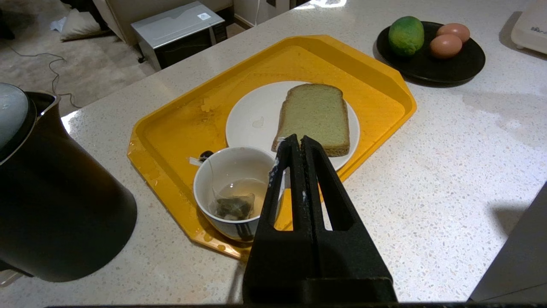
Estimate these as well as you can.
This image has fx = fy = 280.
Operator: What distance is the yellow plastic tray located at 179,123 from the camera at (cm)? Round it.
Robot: 45 cm
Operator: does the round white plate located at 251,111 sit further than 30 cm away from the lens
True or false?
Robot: true
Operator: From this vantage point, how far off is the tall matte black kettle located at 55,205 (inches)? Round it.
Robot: 10 in
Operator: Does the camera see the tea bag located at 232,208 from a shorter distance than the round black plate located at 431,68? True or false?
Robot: true
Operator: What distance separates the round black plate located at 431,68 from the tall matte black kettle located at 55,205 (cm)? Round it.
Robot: 60 cm
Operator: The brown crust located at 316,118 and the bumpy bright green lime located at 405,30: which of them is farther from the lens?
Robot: the bumpy bright green lime
